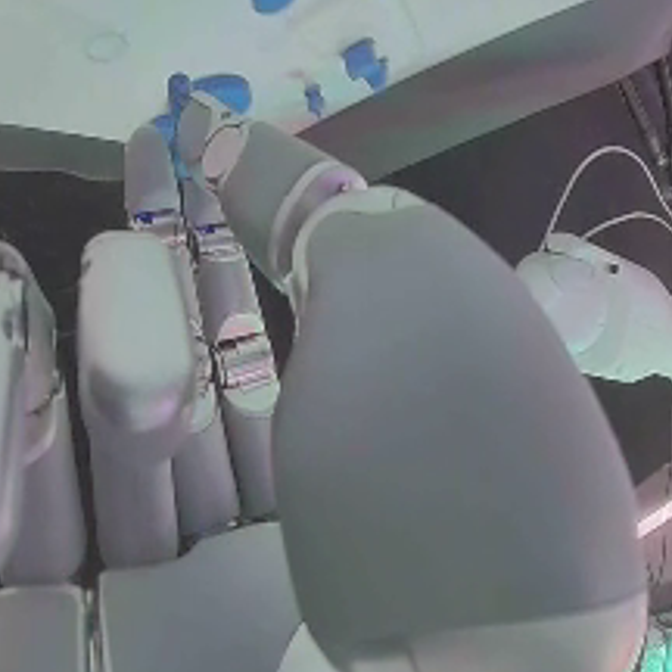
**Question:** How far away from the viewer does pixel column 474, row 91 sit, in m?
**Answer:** 0.458

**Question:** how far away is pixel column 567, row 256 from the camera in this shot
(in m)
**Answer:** 0.366

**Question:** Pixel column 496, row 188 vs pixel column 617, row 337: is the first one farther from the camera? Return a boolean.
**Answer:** True

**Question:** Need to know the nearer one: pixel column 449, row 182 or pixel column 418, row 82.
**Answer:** pixel column 418, row 82

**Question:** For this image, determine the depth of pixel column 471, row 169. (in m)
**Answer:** 0.741

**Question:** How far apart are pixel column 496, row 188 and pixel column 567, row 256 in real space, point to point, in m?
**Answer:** 0.409

